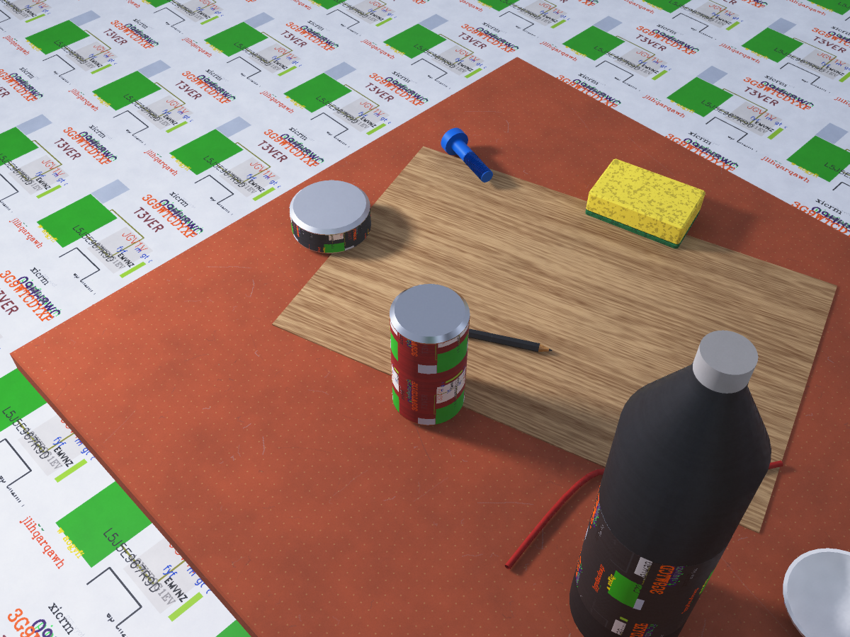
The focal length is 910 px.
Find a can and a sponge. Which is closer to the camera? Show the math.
Can: pixel (428, 352), depth ≈ 73.6 cm
Sponge: pixel (644, 203), depth ≈ 96.8 cm
Depths: 73.6 < 96.8
Closer to the camera: can
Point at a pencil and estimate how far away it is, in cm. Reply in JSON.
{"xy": [507, 341], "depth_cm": 87.3}
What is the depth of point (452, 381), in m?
0.78
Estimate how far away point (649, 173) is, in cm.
100.1
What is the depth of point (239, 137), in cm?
251.0
